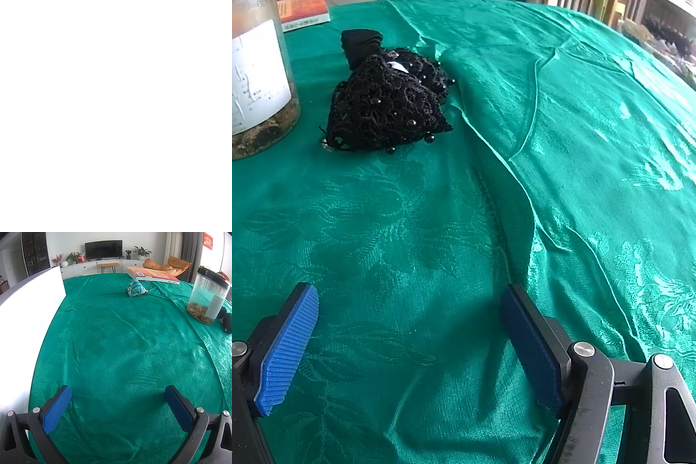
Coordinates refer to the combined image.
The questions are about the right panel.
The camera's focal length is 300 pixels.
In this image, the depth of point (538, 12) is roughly 43.0 cm.
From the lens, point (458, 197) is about 15.5 cm away.
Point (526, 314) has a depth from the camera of 9.7 cm.
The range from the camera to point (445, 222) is 14.5 cm.
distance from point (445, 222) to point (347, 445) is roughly 10.8 cm
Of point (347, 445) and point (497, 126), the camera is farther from point (497, 126).
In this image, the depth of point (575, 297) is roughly 13.0 cm.
